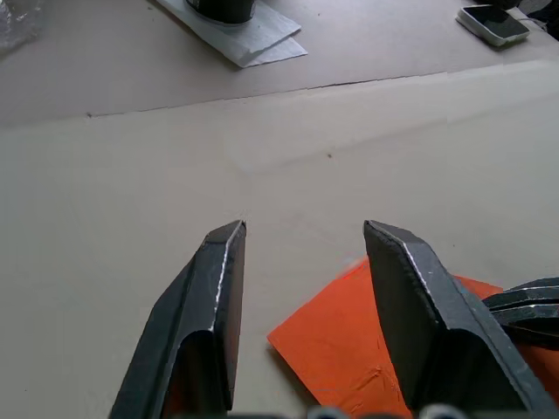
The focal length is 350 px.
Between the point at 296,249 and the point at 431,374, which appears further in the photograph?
the point at 296,249

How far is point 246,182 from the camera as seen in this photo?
0.192m

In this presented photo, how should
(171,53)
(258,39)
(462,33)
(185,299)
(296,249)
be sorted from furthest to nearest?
1. (462,33)
2. (258,39)
3. (171,53)
4. (296,249)
5. (185,299)

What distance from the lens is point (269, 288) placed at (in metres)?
0.161

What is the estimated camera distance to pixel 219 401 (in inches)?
2.63

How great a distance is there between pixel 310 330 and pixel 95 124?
0.152m

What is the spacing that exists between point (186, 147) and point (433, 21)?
38.2 cm

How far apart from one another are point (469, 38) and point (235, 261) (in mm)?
479

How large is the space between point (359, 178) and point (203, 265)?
16.7cm

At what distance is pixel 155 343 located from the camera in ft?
0.191

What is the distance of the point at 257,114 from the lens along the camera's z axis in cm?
22.5

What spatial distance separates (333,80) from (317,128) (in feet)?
0.206

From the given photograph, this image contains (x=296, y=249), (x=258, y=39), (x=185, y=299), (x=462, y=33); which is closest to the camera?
(x=185, y=299)

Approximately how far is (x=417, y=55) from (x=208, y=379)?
1.228ft

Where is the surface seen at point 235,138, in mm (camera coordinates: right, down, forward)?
(-27, -41, 208)

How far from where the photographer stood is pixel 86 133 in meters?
0.178

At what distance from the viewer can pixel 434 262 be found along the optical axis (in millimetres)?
72

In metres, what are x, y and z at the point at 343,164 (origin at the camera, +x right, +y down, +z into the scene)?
(0.041, -0.028, 0.225)

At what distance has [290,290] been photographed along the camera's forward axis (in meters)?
0.164

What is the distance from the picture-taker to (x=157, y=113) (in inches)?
7.89

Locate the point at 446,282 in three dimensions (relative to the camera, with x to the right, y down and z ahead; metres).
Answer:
(0.032, 0.015, 0.067)

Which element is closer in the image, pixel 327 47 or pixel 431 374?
pixel 431 374
